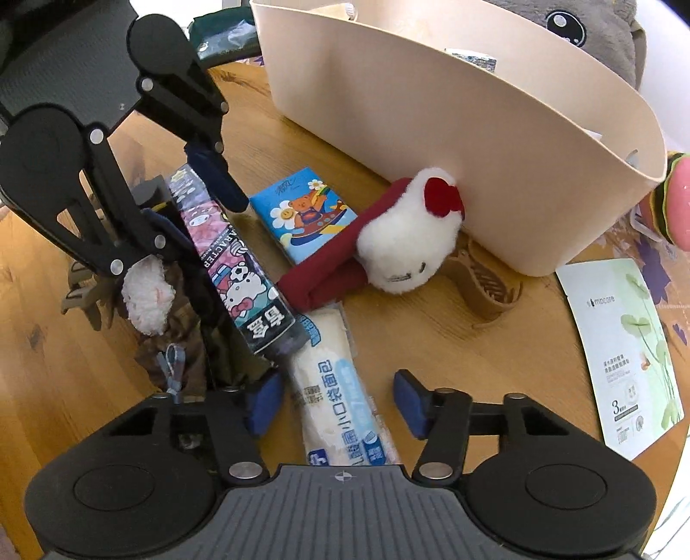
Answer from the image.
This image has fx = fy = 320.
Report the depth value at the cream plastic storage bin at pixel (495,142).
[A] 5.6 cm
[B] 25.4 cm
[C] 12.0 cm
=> C
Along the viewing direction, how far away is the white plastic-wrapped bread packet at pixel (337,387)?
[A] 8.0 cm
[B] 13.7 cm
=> B
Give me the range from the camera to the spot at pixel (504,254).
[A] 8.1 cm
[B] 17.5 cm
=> B
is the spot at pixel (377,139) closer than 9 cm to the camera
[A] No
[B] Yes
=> A
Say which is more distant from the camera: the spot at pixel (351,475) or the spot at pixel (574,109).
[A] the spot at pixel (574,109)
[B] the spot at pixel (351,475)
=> A
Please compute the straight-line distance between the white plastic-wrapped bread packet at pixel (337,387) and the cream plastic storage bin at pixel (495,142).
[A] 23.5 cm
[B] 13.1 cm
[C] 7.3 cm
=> B
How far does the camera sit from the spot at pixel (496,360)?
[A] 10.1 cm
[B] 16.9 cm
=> B
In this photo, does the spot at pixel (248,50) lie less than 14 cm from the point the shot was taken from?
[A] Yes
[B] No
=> B
